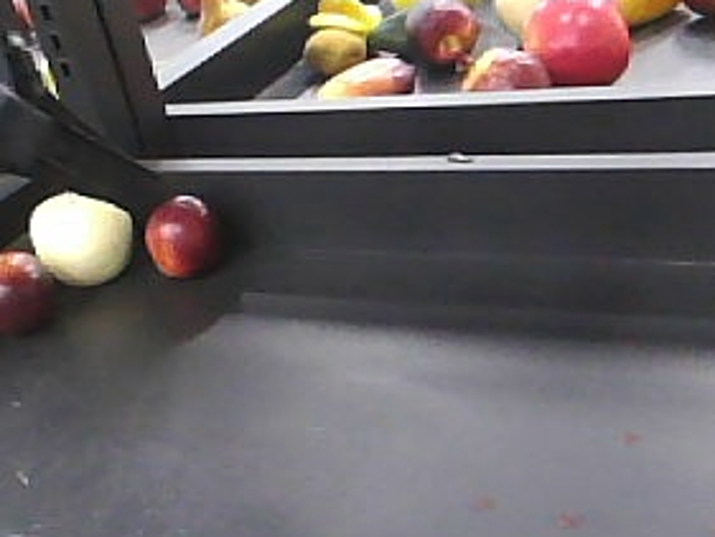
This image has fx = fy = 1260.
Depth of the spot at pixel (87, 212) from the viewer?
100.0cm
Depth of the spot at pixel (698, 372) from the viewer?
73.4cm
Depth of the spot at pixel (390, 6) from the viewer?
153.9cm
Depth of the spot at pixel (245, 153) from the viewer?
112.8cm
Depth of the spot at pixel (558, 128) from the viewer?
97.9cm
Depth of the spot at pixel (291, 82) from the viewer?
139.2cm
I'd like the distance from the camera to the spot at pixel (395, 324).
86.4cm
The spot at pixel (87, 212) to the spot at pixel (245, 153), how far?
18.2cm
